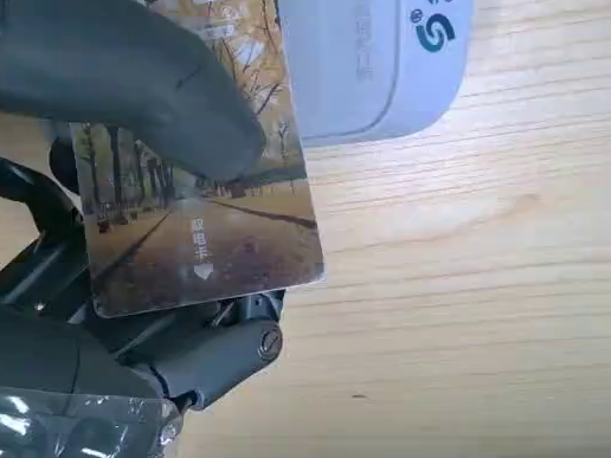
[INFO] the surface at <586, 450> depth: 29.9 cm
[INFO] the surface at <332, 425> depth: 28.0 cm
[INFO] the surface at <540, 303> depth: 22.2 cm
[INFO] the surface at <423, 344> depth: 23.8 cm
[INFO] the surface at <293, 372> depth: 24.9 cm
[INFO] the surface at <550, 452> depth: 30.1 cm
[INFO] the surface at <321, 322> distance to camera: 22.6 cm
[INFO] the surface at <423, 344>–the surface at <540, 303> distance: 5.1 cm
